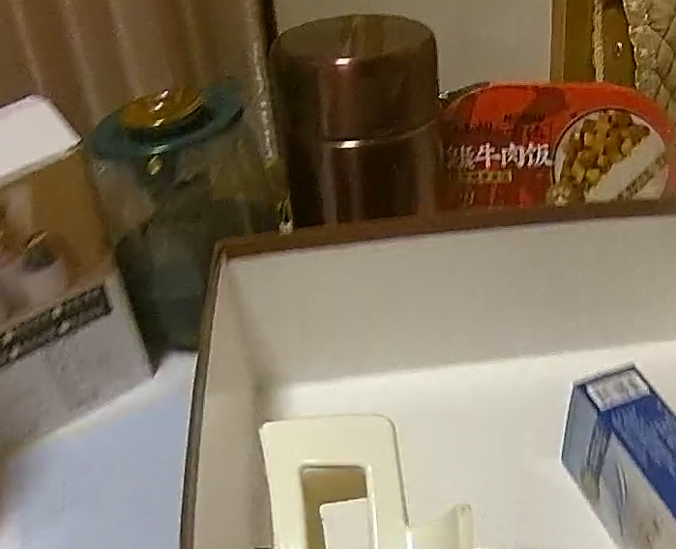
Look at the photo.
- How far is the spot at (255, 185) from where the picture was taken (centimeters)?
- Estimated at 48.0 centimetres.
- Find the depth of the spot at (175, 249). Answer in centimeters.
- 44.7 centimetres or so.
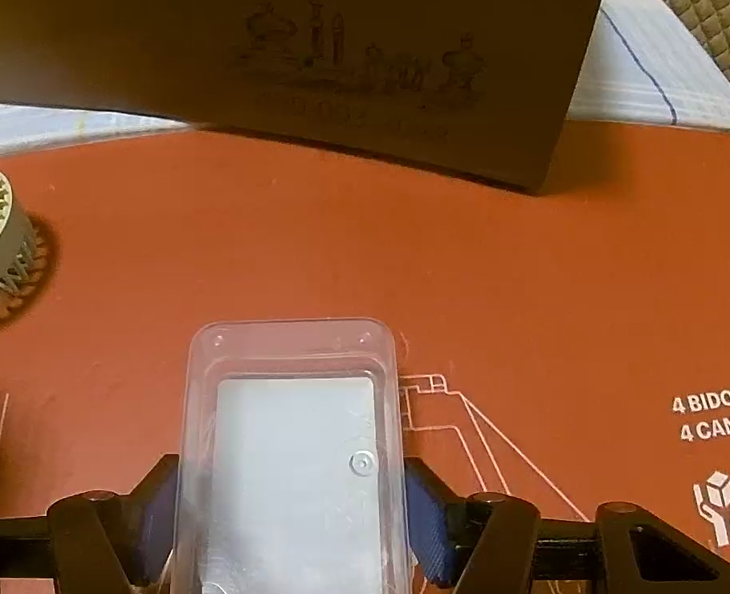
- How far is the spot at (23, 99) from where the picture was taken (centimeters)?
- Estimated at 26.1 centimetres.
- Find the depth of the spot at (377, 409). Answer in centimeters.
- 14.8 centimetres or so.
